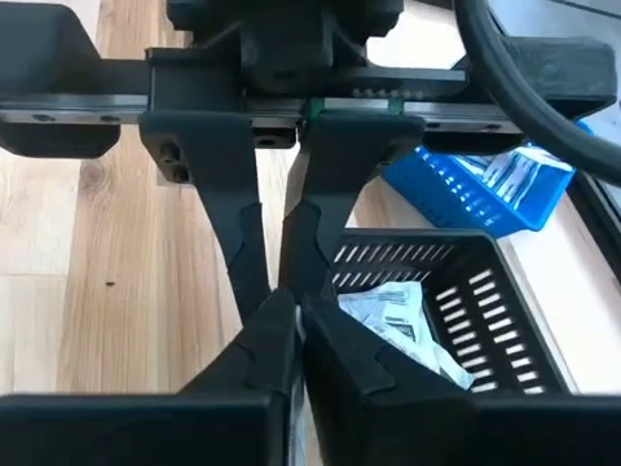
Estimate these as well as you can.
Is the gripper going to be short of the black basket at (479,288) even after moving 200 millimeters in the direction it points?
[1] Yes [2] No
2
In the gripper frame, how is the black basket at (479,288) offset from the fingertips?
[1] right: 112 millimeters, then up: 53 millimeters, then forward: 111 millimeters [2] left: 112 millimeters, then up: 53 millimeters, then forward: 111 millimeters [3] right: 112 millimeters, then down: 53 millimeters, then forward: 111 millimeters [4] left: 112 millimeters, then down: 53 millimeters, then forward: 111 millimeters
3
